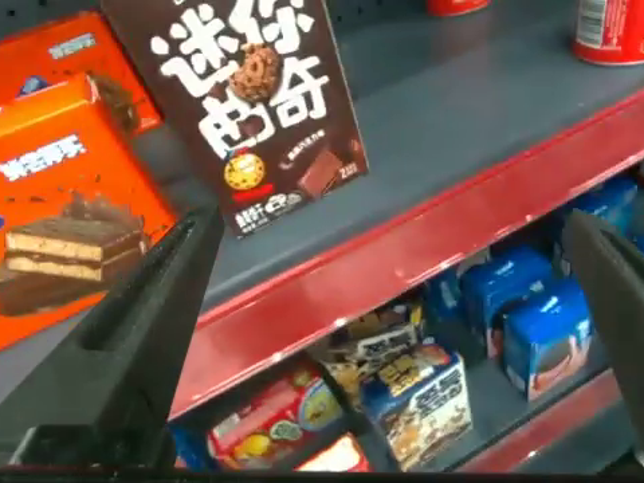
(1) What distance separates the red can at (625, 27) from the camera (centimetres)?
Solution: I'd say 27.8 centimetres.
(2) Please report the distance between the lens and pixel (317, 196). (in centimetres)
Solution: 27.0 centimetres.
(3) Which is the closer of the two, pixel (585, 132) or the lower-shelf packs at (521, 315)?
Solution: Looks like pixel (585, 132).
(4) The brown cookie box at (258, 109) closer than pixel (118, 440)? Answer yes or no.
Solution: no
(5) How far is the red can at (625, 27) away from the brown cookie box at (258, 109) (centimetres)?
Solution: My estimate is 25.1 centimetres.
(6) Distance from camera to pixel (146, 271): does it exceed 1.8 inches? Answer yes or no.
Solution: yes
